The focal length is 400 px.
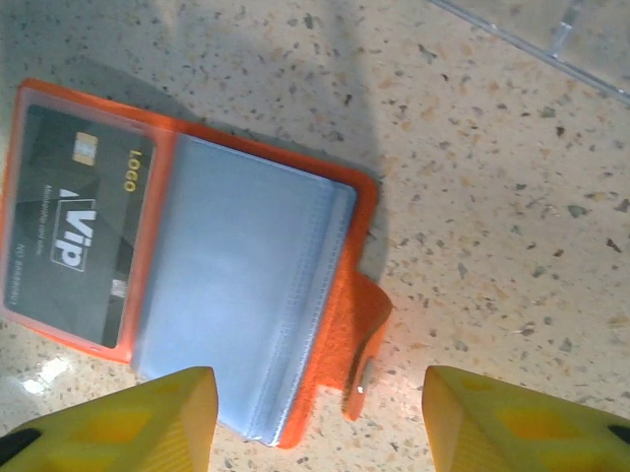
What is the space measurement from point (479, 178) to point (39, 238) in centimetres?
16.0

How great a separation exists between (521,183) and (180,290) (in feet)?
0.379

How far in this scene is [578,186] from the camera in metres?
0.102

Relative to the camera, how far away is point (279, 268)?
129mm

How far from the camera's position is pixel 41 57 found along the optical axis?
0.602ft

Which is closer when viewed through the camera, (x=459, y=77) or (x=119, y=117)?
(x=459, y=77)

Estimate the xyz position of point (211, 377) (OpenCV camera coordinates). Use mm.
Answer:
(-24, 32, 90)

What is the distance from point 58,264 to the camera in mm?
154

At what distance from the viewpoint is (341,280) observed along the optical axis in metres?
0.127

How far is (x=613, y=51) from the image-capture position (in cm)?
9.7

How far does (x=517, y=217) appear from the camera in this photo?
0.108m

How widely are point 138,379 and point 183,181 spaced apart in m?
0.095

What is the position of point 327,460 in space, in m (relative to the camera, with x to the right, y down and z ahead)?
(0.004, 0.079, 0.138)

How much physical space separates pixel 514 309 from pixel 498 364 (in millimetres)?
17

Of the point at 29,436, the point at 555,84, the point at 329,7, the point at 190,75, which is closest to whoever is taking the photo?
the point at 29,436

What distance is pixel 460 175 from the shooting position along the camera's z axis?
0.114 meters

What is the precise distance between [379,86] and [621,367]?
0.331ft

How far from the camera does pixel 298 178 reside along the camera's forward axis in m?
0.125

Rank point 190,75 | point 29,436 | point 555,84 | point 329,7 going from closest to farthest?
point 29,436
point 555,84
point 329,7
point 190,75

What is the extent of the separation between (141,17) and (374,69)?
0.101m

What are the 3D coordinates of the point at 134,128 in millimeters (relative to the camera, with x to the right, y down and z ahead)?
(-63, -37, 138)

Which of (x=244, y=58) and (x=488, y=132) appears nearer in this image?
(x=488, y=132)

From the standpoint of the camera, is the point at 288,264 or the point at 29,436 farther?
the point at 288,264
